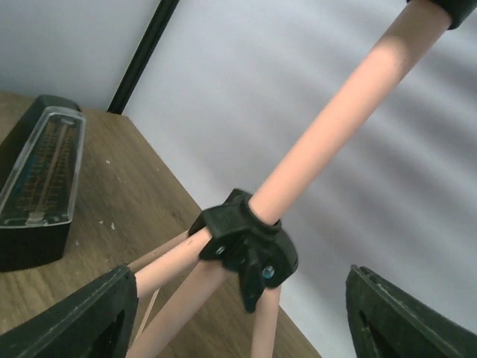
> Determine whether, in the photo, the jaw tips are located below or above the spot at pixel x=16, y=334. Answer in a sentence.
In the photo, the jaw tips are above the spot at pixel x=16, y=334.
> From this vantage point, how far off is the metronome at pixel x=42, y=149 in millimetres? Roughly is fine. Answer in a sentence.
Relative to the camera, the metronome at pixel x=42, y=149 sits at a depth of 291mm.
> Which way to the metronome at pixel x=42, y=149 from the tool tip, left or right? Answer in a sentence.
To line up with the metronome at pixel x=42, y=149, the gripper must shift left.
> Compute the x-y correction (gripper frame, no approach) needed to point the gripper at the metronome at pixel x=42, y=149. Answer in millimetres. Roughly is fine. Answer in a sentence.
Aligning the claw with the metronome at pixel x=42, y=149 in the gripper's frame takes 202mm to the left and 25mm down.
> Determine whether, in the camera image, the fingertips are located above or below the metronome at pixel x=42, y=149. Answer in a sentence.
In the camera image, the fingertips are below the metronome at pixel x=42, y=149.
